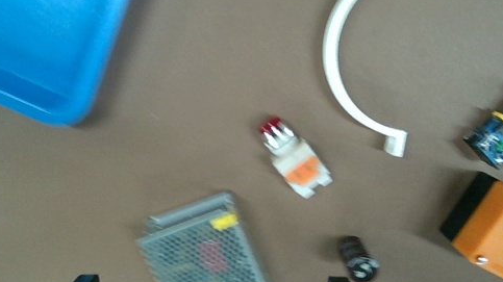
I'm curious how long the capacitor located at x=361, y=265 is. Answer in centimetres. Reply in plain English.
Lengthwise, the capacitor located at x=361, y=265 comes in at around 4.9 centimetres.

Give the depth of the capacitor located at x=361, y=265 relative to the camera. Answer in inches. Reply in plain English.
Seen from the camera, the capacitor located at x=361, y=265 lies at a depth of 15.1 inches.

